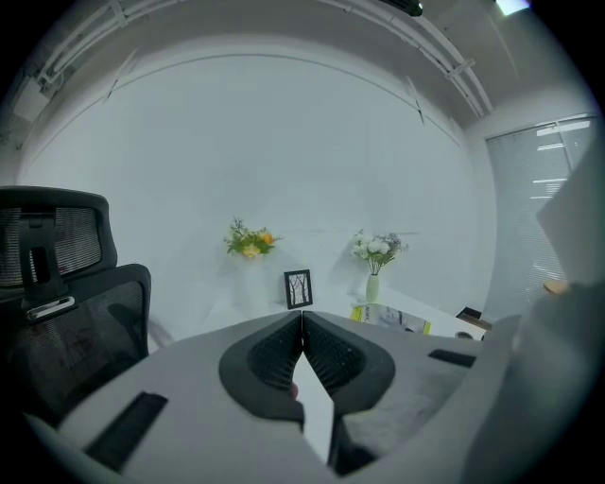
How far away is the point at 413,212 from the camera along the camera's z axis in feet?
2.524

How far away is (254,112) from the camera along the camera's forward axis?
1.686 ft

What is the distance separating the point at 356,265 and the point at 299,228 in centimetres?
34.6

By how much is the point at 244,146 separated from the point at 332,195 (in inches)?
17.54

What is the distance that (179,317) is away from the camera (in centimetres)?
49.0

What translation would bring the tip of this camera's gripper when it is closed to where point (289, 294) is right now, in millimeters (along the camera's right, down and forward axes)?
(-57, 163, 455)

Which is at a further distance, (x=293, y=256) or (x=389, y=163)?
(x=389, y=163)

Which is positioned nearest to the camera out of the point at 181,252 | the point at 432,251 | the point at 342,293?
the point at 181,252

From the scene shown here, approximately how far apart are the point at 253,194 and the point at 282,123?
37.3cm

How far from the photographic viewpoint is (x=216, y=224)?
1.701ft

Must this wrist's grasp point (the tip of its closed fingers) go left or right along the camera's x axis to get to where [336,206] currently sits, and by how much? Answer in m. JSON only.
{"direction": "right", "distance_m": 0.150}

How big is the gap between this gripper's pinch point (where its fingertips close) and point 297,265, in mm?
502

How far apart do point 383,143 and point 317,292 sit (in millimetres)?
930

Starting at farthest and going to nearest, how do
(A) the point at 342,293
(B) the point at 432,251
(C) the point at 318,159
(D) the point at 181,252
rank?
(B) the point at 432,251 → (A) the point at 342,293 → (C) the point at 318,159 → (D) the point at 181,252

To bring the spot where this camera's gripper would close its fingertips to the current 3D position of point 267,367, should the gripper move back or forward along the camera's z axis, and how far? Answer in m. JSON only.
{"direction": "back", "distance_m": 0.047}

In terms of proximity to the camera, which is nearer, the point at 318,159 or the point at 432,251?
the point at 318,159

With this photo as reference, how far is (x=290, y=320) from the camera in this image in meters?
0.091

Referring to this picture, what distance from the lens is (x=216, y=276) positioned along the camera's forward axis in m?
0.530

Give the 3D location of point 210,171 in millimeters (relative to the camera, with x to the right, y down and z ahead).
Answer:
(-376, -291, 496)

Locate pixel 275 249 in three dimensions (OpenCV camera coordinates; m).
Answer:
(-0.108, 0.030, 0.583)

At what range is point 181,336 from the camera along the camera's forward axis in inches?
19.28

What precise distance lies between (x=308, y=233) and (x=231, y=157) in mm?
467

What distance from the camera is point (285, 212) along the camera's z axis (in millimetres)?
583

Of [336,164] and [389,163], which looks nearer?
[336,164]

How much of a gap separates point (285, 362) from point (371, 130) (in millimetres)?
1033

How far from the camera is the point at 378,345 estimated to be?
57 millimetres

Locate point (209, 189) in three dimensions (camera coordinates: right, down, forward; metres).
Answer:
(-0.373, -0.213, 0.502)
